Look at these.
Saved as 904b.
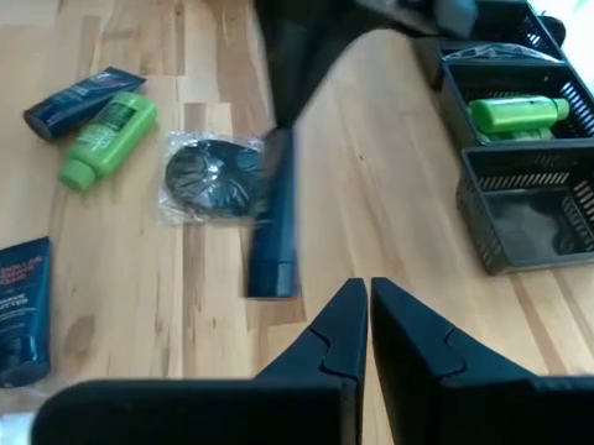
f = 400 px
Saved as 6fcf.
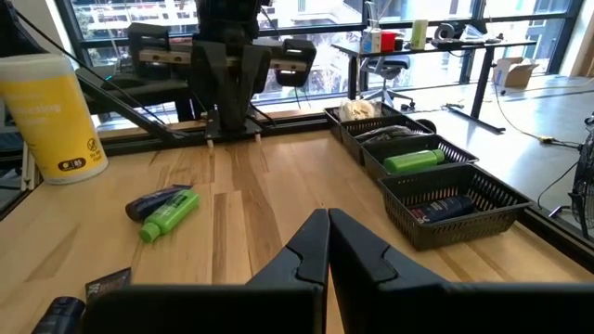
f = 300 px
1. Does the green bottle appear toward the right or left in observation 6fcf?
left
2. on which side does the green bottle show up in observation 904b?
left
